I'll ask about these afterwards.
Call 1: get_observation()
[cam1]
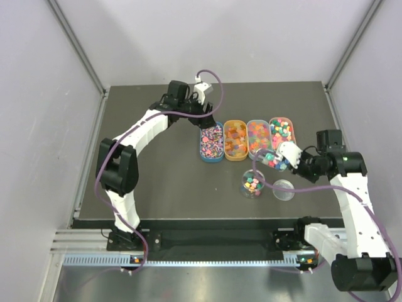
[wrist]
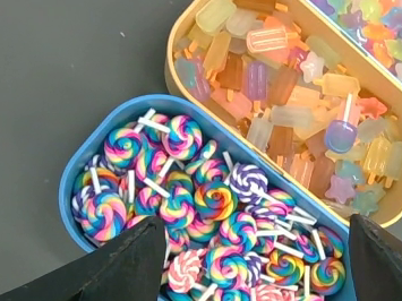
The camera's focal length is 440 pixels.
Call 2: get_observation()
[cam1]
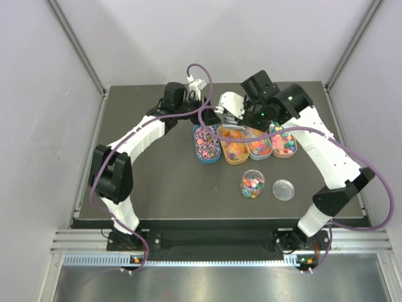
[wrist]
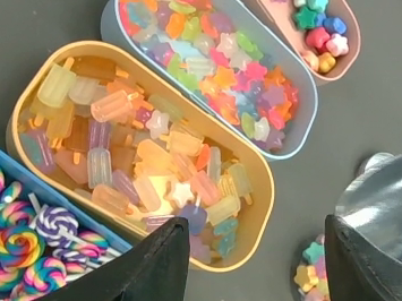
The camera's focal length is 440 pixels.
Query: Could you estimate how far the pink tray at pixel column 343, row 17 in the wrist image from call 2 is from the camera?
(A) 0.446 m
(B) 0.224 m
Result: (A) 0.446 m
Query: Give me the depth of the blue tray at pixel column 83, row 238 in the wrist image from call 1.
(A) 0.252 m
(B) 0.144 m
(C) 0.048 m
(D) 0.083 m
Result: (A) 0.252 m
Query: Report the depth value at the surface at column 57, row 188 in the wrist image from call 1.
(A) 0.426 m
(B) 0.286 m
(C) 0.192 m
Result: (B) 0.286 m
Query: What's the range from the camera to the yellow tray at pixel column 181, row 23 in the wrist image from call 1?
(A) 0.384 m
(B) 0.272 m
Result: (B) 0.272 m
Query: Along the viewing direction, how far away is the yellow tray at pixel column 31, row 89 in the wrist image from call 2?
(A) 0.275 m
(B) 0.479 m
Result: (A) 0.275 m
